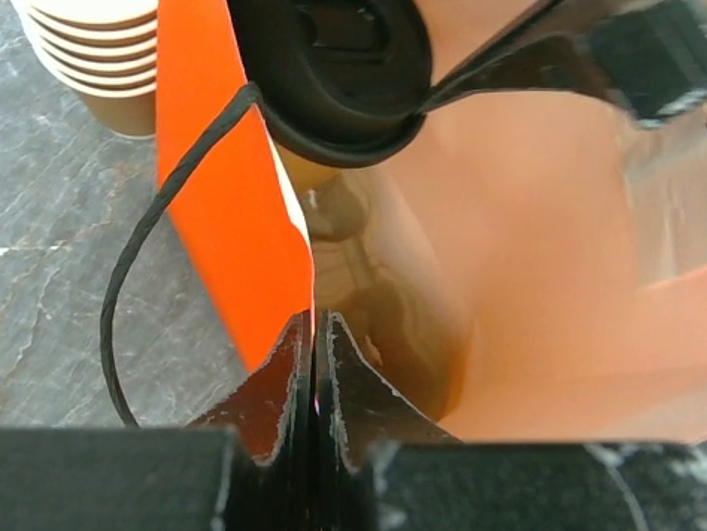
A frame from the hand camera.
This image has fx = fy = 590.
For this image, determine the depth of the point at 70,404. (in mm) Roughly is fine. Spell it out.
three hundred forty-five millimetres
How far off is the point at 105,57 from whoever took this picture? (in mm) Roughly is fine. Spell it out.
two hundred sixty-five millimetres
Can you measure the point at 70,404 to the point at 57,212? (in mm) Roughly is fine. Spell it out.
one hundred twenty-two millimetres
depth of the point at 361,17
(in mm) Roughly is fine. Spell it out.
one hundred ninety-nine millimetres
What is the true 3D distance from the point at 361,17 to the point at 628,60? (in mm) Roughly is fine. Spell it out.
one hundred twenty-two millimetres
